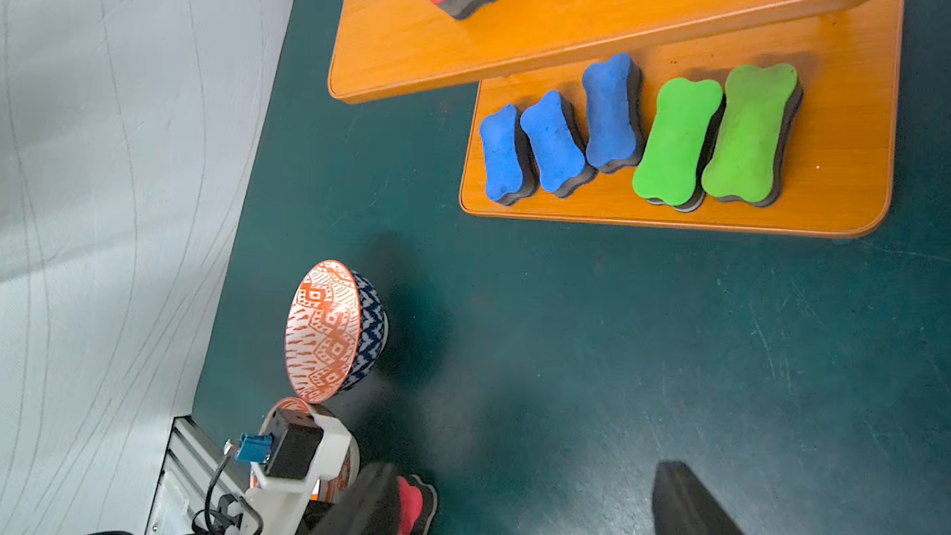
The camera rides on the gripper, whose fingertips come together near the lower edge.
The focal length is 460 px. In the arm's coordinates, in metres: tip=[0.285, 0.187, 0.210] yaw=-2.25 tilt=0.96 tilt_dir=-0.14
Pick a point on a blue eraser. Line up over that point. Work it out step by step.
Blue eraser: pixel (615, 150)
Spot straight below the gripper: (734, 440)
Offset right in the image ≈ -0.043 m
Offset up in the image ≈ 0.163 m
Image right, in the arm's axes = (cos(yaw), sin(yaw)) = (cos(-2.25), sin(-2.25)) = (-0.628, -0.778)
Image up, in the arm's axes = (-sin(yaw), cos(yaw)) = (0.778, -0.628)
Move = offset right × image right + offset up × image up = -0.043 × (-0.628, -0.778) + 0.163 × (0.778, -0.628) = (0.154, -0.069) m
New position = tip + move = (0.285, 0.187) + (0.154, -0.069) = (0.439, 0.118) m
Distance to move = √(0.154² + (-0.069)²) = 0.169 m
Lined up before the move (within 0.02 m)? 0.169 ≥ 0.02, so no
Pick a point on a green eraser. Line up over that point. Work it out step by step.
Green eraser: pixel (764, 90)
Spot straight below the gripper: (734, 440)
Offset right in the image ≈ 0.044 m
Offset up in the image ≈ 0.169 m
Image right, in the arm's axes = (cos(yaw), sin(yaw)) = (cos(-2.25), sin(-2.25)) = (-0.628, -0.778)
Image up, in the arm's axes = (-sin(yaw), cos(yaw)) = (0.778, -0.628)
Move = offset right × image right + offset up × image up = 0.044 × (-0.628, -0.778) + 0.169 × (0.778, -0.628) = (0.104, -0.140) m
New position = tip + move = (0.285, 0.187) + (0.104, -0.140) = (0.389, 0.047) m
Distance to move = √(0.104² + (-0.140)²) = 0.174 m
Lined up before the move (within 0.02 m)? 0.174 ≥ 0.02, so no
